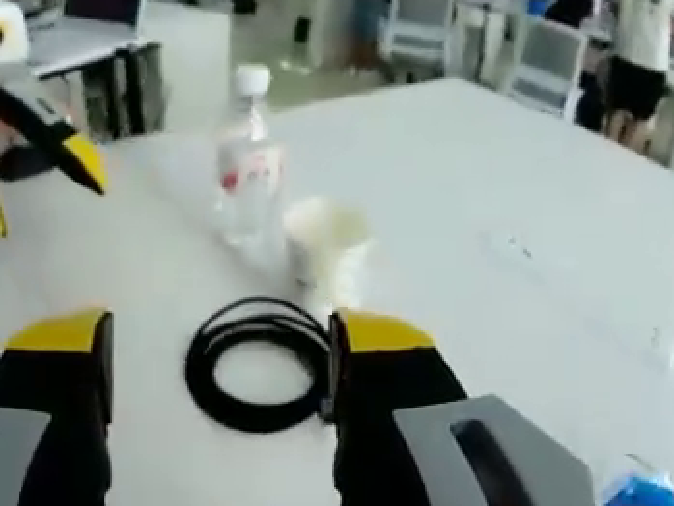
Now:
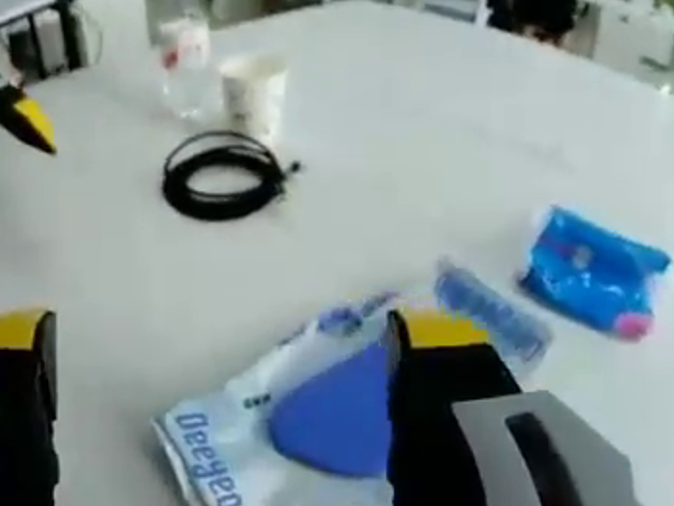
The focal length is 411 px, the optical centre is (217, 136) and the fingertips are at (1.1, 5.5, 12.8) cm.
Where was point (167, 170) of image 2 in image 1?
[198, 338]
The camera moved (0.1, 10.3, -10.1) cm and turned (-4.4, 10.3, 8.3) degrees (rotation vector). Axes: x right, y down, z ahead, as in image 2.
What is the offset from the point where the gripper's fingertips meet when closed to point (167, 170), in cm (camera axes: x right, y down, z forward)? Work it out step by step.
In image 1: (198, 338)
Lens distortion: too large to triangulate
Estimated depth ~ 37.9 cm
Right of the camera = (x - centre x) * depth / focal length = (167 - 217) * 37.9 / 411 = -4.6 cm
Down from the camera = (y - centre y) * depth / focal length = (170 - 136) * 37.9 / 411 = 3.1 cm
From the fingertips = (right, down, depth) - fingertips = (-4.6, 3.1, 37.9) - (1.1, 5.5, 12.8) = (-5.7, -2.4, 25.1) cm
Is that point where the fingertips would close? no
